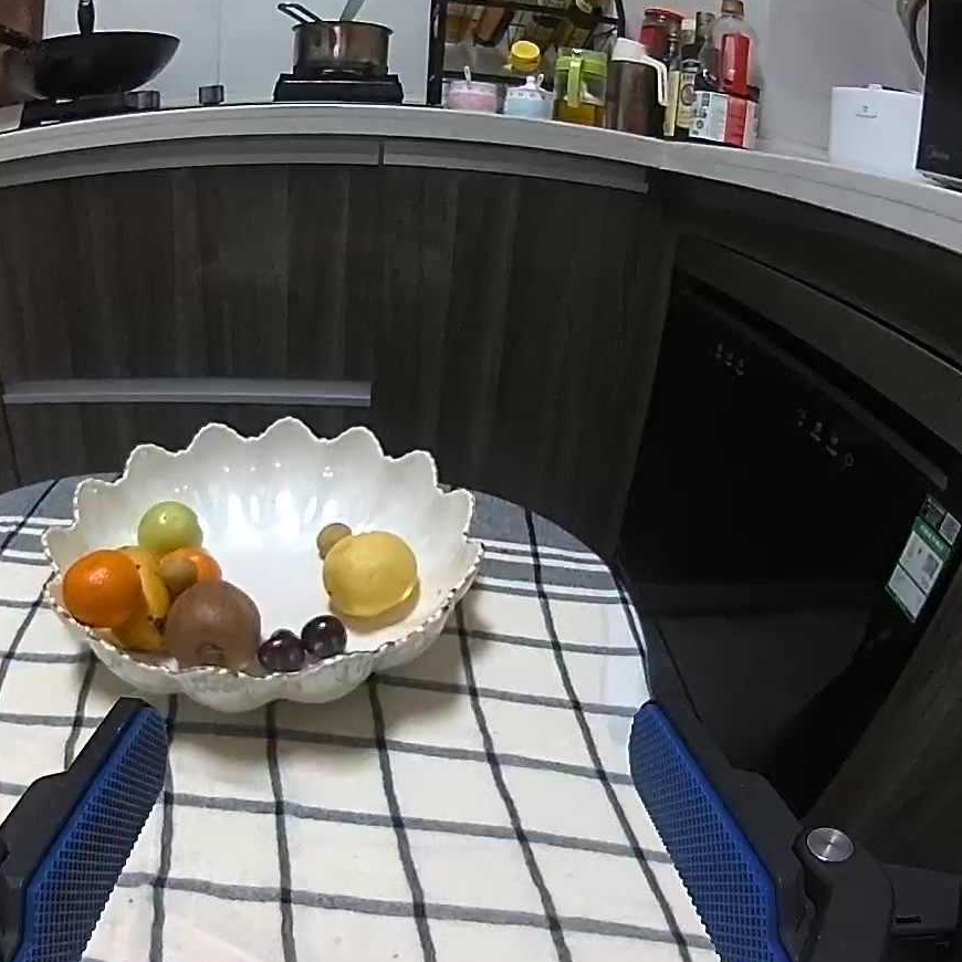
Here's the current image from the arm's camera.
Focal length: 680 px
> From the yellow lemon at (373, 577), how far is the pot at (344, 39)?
92.5 cm
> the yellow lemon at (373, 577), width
6.0 cm
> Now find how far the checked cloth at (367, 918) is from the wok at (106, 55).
118.1 cm
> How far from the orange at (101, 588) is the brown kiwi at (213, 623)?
6.7 cm
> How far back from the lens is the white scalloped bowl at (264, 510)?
53.5 cm
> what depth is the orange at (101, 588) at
35.3 cm
